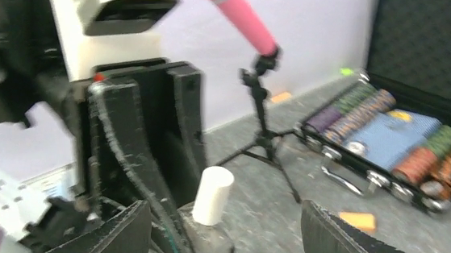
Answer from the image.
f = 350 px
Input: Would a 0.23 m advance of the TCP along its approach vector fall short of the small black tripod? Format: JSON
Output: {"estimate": true}
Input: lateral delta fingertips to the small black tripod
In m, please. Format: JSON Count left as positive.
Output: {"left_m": -0.056}
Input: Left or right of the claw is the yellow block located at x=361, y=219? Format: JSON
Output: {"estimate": "right"}
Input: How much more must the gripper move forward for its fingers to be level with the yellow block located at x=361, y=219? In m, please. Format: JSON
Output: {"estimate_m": 0.193}
